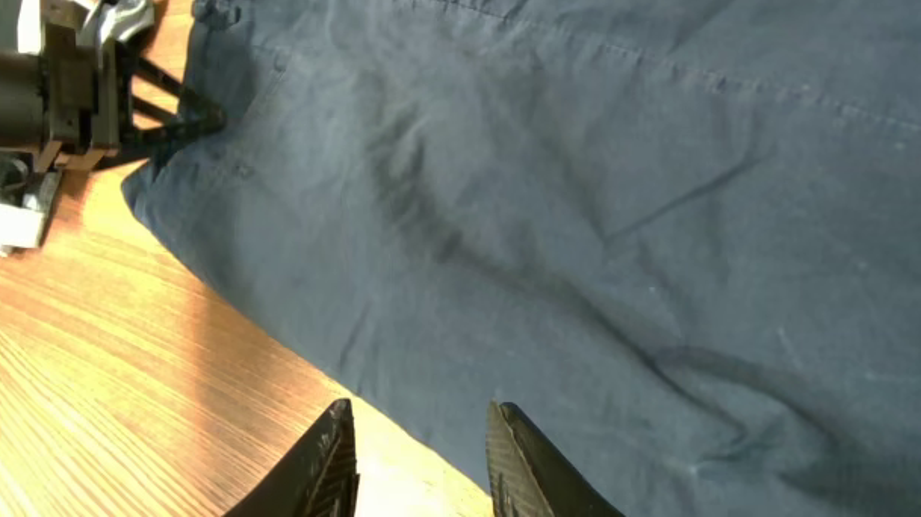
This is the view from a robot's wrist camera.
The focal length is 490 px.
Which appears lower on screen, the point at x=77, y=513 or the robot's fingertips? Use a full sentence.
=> The point at x=77, y=513 is lower in the picture.
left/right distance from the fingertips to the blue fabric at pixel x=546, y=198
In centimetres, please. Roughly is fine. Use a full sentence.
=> With respect to the gripper tips, the lateral displacement of the blue fabric at pixel x=546, y=198 is 6 centimetres to the right.
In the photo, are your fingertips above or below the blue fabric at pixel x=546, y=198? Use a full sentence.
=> In the photo, the fingertips are below the blue fabric at pixel x=546, y=198.
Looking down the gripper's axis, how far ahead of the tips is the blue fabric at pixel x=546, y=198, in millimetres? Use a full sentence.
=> The axial distance from the jaws to the blue fabric at pixel x=546, y=198 is 160 millimetres.
